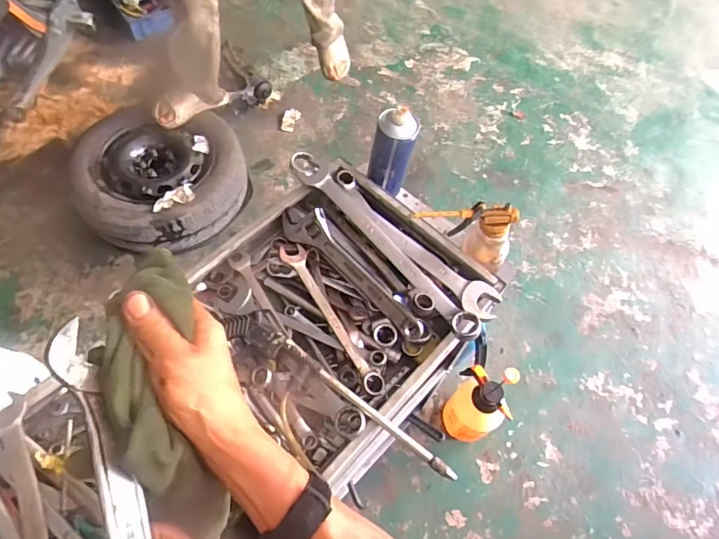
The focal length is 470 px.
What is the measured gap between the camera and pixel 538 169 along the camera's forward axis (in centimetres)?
162.6

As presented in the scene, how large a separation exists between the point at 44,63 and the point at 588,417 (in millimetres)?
2178

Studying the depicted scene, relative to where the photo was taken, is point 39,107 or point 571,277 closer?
point 571,277

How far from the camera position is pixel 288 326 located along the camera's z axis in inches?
26.46

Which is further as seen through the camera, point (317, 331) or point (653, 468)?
point (653, 468)

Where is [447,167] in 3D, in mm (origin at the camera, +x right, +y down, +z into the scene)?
(325, -375, 1743)

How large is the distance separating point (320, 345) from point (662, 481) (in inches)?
45.08

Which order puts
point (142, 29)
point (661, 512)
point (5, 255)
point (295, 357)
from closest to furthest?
point (295, 357), point (661, 512), point (5, 255), point (142, 29)

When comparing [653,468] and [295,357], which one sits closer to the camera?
[295,357]

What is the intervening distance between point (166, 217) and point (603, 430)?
1.380 meters

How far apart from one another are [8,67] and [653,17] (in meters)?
2.387

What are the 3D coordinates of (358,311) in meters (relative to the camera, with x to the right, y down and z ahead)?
(-0.002, 0.060, 0.670)

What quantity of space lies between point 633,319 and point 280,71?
1.548 metres

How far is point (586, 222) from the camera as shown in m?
1.627

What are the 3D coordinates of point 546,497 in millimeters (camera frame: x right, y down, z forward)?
(492, 602, 1244)

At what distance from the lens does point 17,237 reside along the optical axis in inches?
58.96

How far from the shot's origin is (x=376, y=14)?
1.981 meters

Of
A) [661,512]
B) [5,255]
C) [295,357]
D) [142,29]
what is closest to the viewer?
[295,357]

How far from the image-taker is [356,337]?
0.665 metres

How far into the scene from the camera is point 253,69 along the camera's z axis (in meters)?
1.823

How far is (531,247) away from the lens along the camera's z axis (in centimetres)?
156.3

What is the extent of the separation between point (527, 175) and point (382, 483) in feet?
3.568

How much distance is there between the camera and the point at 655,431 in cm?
129.8
